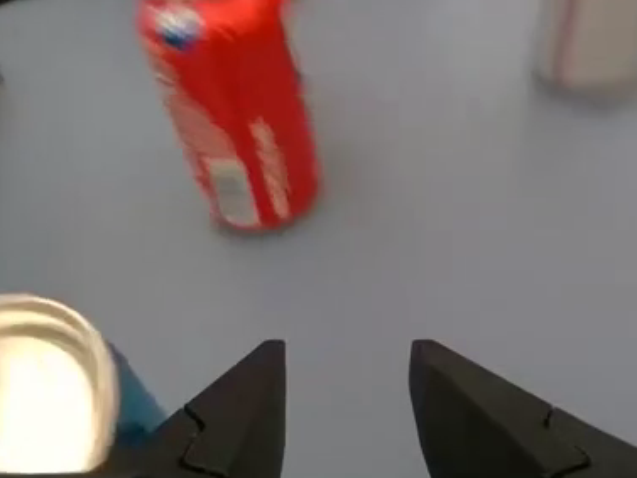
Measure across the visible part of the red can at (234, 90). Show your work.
Actual span ≈ 5.7 cm
Edge pixels: (165, 102), (300, 79)
Span in the image = √((300 − 165)² + (102 − 79)²) = 137 px
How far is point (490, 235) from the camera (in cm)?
25.3
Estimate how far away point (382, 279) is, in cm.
24.7
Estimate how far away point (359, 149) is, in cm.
31.7
